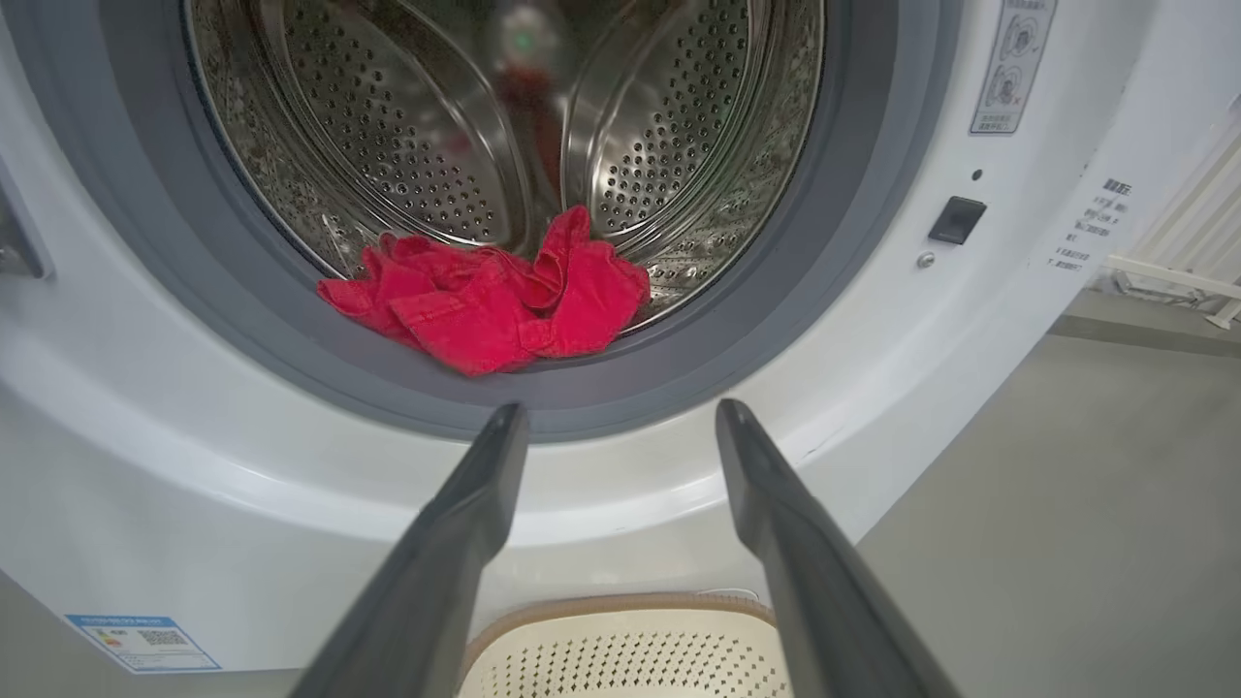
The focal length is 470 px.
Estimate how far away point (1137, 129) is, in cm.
19.5
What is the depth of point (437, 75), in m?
0.456
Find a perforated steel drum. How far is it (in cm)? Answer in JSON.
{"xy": [436, 127], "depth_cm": 48.7}
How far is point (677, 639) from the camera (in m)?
0.428
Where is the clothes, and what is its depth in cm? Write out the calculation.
Position in the image: (490, 301)
Endpoints: (353, 318), (647, 273)
Apparent size = √((647 - 353)² + (318 - 273)²) = 297 px
Physical size ≈ 18.4 cm
Distance from the camera = focal length × physical size / apparent size = 470 × 18.4 / 297 = 29.1 cm
